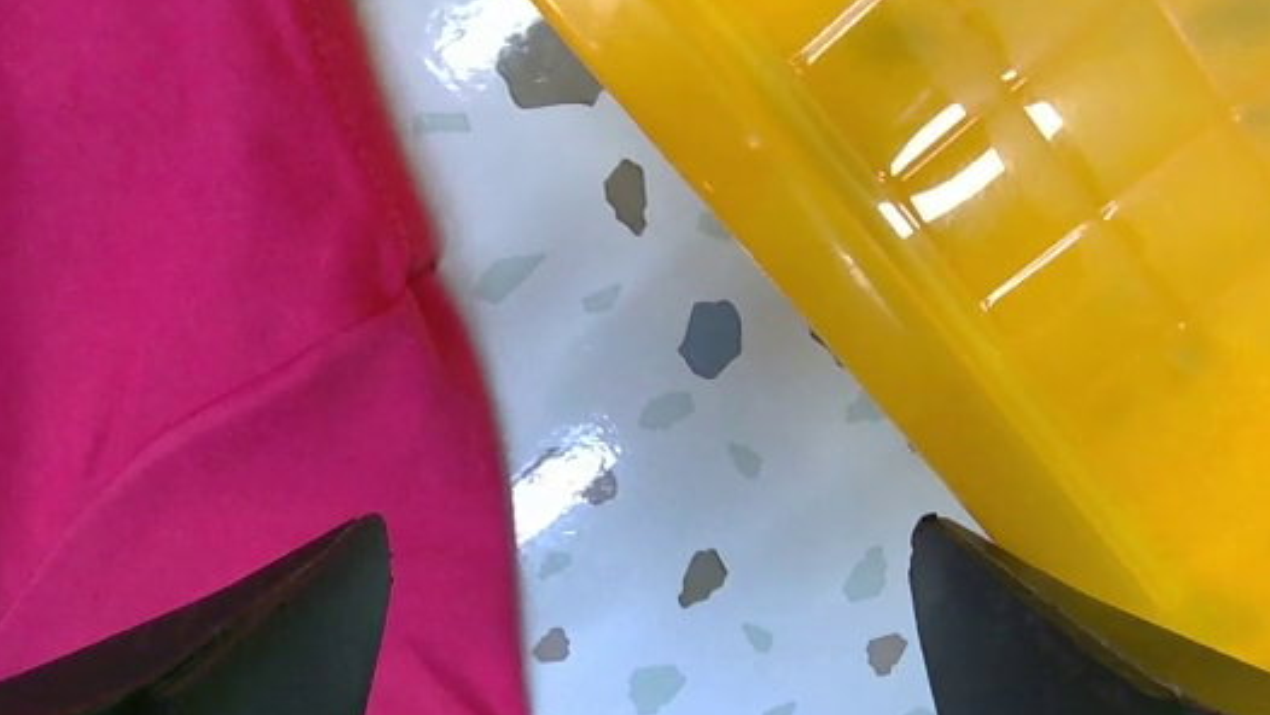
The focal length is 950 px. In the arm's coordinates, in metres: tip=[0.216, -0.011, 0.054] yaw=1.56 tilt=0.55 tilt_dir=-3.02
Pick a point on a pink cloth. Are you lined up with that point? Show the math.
Pink cloth: at (167, 341)
Spot straight below the gripper: (668, 441)
Offset right in the picture ≈ -0.099 m
Offset up in the picture ≈ 0.020 m
Picture right, in the arm's axes = (cos(yaw), sin(yaw)) = (cos(1.56), sin(1.56)) = (0.011, 1.000)
Picture up, in the arm's axes = (-sin(yaw), cos(yaw)) = (-1.000, 0.011)
Move = offset right · picture right + offset up · picture up = -0.099 · (0.011, 1.000) + 0.020 · (-1.000, 0.011) = (-0.021, -0.099) m
New position = tip + move = (0.216, -0.011) + (-0.021, -0.099) = (0.195, -0.110) m
Distance to move = √((-0.021)² + (-0.099)²) = 0.101 m
Lined up (within 0.02 m)? 0.101 ≥ 0.02, so no
